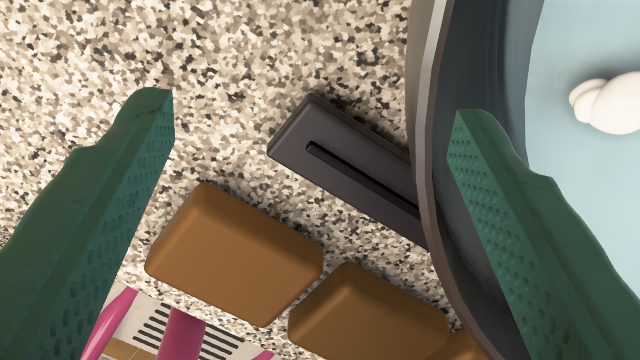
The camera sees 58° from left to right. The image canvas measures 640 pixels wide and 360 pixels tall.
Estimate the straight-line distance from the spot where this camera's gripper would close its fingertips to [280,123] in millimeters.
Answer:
280

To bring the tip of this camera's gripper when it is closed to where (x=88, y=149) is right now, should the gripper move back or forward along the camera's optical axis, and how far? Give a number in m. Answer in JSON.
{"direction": "back", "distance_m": 0.041}

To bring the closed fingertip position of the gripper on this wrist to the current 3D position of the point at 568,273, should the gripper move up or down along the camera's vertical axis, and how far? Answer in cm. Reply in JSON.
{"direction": "down", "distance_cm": 3.3}

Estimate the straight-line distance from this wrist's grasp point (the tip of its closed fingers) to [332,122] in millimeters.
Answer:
249

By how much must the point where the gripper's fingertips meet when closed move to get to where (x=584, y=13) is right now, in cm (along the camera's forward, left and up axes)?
(13.4, -14.1, 7.2)

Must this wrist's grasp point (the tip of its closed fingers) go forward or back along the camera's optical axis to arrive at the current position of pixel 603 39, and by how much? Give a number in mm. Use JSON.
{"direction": "forward", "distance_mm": 143}

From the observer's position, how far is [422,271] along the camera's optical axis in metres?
0.537

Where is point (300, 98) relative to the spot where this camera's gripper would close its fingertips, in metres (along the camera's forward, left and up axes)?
(0.264, 0.013, 0.045)

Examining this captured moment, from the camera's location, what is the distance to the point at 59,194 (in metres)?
0.110

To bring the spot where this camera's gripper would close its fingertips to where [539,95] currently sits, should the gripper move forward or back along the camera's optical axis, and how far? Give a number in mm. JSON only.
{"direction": "forward", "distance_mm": 163}

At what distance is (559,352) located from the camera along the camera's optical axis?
0.314ft

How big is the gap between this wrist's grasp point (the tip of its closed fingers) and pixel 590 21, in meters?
0.211

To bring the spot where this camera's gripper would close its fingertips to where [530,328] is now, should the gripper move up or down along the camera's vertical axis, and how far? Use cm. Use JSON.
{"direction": "down", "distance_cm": 4.4}

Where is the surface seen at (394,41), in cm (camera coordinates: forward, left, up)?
(40.3, -5.2, 9.7)

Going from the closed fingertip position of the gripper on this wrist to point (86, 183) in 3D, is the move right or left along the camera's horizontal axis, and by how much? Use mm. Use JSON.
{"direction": "left", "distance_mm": 45}

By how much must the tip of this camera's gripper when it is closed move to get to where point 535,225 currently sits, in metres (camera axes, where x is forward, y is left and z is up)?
(-0.052, -0.045, -0.025)

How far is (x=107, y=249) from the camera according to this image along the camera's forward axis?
10.9cm

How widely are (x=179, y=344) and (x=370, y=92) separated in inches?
15.90

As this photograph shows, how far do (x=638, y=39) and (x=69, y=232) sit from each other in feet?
1.025

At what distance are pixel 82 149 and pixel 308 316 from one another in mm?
424
